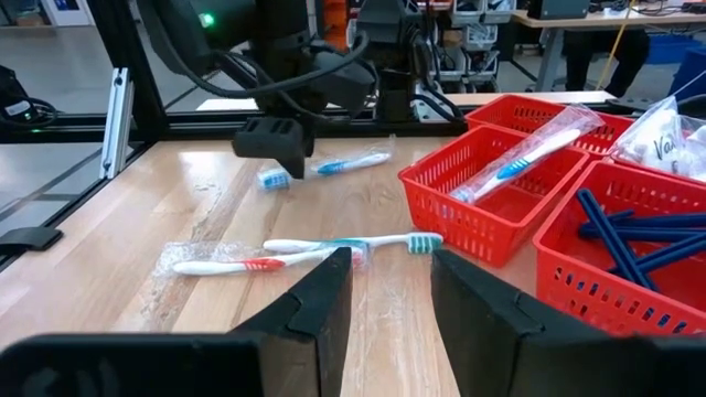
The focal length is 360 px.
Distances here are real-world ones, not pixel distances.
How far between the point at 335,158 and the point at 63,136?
17.10 inches

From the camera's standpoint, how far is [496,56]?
1.963 m

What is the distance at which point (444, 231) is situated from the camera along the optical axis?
31.4 cm

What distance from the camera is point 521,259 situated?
0.298 meters

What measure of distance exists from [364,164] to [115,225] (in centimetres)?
27.8

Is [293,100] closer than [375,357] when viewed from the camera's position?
No

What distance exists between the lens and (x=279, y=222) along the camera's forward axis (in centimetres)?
35.6

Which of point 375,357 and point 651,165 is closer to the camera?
point 375,357

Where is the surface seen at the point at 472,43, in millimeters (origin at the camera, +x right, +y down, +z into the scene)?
(634, -837, 1905)

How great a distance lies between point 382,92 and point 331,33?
2054 millimetres

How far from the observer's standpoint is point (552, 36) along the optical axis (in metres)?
2.075

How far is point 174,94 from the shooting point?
326.0cm

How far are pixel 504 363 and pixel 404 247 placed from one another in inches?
10.11

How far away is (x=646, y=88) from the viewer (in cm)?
283.0

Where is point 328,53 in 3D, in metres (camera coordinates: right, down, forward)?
(-0.024, -0.134, 0.326)

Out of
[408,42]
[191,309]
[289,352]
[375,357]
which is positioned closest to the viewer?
[289,352]

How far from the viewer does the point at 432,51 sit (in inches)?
19.34

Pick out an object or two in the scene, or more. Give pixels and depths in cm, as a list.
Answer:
- wrapped toothbrush (530, 156): 33.7 cm
